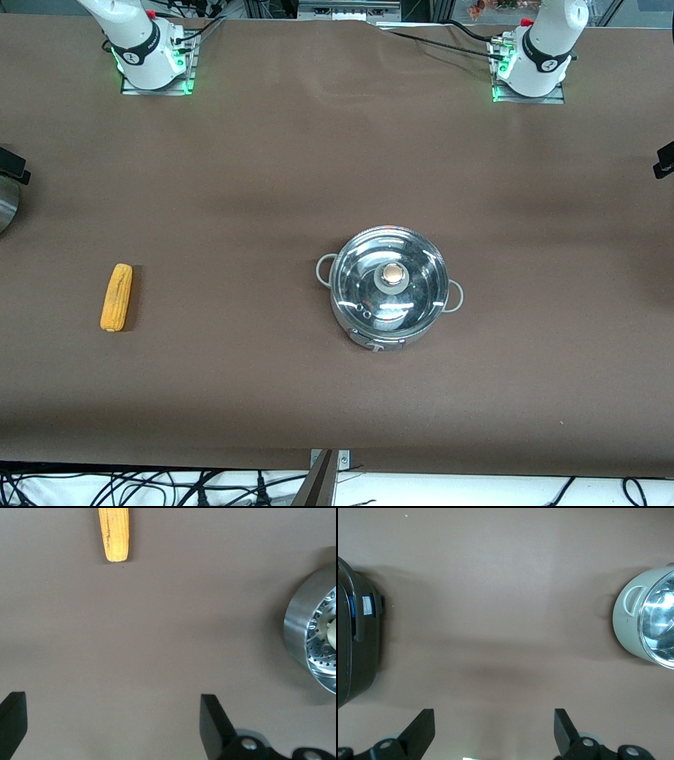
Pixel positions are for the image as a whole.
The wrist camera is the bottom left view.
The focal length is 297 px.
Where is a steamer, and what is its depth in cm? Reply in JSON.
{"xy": [305, 630], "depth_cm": 48.0}
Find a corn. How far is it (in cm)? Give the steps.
Location: (114, 512)
Opposite edges: (99, 514), (128, 511)
Size in the image = sqrt((128 - 99)**2 + (514 - 511)**2) = 29 px
Real size ~ 4.8 cm
Depth = focal length * real size / size in the image = 297 * 4.8 / 29 = 49.2 cm
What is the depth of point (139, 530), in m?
0.520
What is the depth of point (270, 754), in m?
0.102
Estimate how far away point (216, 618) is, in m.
0.555
